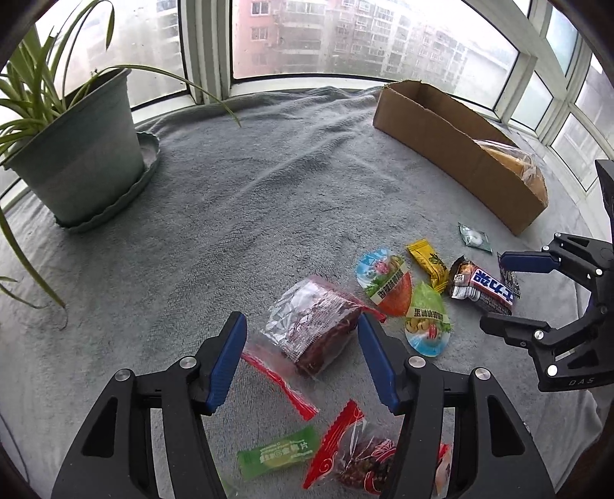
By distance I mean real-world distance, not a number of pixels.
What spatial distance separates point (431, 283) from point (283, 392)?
12.7 cm

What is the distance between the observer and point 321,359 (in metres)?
0.11

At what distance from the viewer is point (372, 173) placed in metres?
0.22

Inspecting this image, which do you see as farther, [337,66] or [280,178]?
[337,66]

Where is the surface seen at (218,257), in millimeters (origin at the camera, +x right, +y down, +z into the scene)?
(-58, 1, 158)

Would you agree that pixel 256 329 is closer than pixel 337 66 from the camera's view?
Yes

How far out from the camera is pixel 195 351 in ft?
0.41

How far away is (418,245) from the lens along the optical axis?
17.6 centimetres

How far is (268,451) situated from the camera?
0.09 m

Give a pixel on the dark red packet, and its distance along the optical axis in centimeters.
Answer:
(315,326), 11.0 centimeters

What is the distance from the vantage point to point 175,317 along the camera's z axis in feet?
0.44

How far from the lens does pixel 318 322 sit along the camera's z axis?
0.366 feet

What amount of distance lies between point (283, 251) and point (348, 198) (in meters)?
0.08

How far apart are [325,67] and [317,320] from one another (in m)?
0.41

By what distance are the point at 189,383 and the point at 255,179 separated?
174 mm

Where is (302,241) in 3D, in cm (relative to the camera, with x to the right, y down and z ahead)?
(0.0, -1.0, 17.1)

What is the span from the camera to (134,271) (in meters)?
0.14

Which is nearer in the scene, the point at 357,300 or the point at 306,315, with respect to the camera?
the point at 306,315
